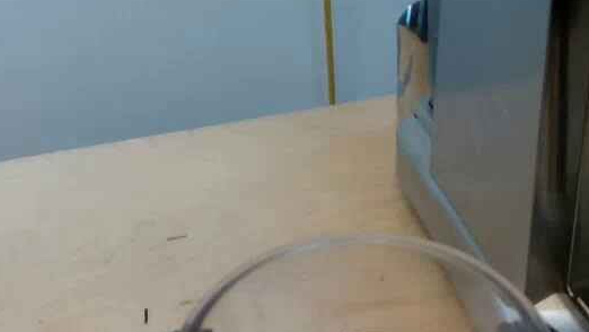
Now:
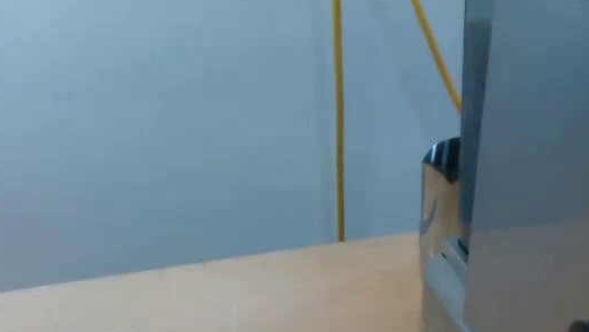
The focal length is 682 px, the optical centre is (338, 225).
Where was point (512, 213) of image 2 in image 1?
[470, 71]
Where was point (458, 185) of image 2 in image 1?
[428, 47]
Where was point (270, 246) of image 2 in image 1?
[261, 115]
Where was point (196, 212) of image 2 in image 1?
[185, 82]
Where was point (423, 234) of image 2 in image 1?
[400, 96]
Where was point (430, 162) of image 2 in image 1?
[405, 23]
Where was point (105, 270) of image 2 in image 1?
[100, 141]
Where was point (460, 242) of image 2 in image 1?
[430, 102]
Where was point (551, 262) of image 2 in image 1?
[500, 115]
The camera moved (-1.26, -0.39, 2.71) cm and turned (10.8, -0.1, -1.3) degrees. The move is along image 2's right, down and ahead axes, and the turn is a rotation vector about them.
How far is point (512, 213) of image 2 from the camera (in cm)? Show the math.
Same point in image 1: (470, 71)
Lens distortion: small
Corrected for the turn = (470, 71) rotated by (-10.8, 0.1, 1.3) degrees = (470, 205)
Parallax in x = 470 - 512 = -42 px
Pixels from centre = 470 - 338 = 132 px
Depth = (focal length * move right - pixels from centre * move ahead) / parallax = (682 * (-1.26) - 132 * 2.71) / (-42) = (-859.32 - 357.72) / (-42) = -1217.04 / (-42) = 29.0 cm
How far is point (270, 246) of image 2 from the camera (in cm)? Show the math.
Same point in image 1: (261, 115)
Lens distortion: small
Corrected for the turn = (261, 115) rotated by (-10.8, 0.1, 1.3) degrees = (264, 243)
Parallax in x = 264 - 270 = -6 px, too small to triangulate
Estimated depth: about 107.3 cm
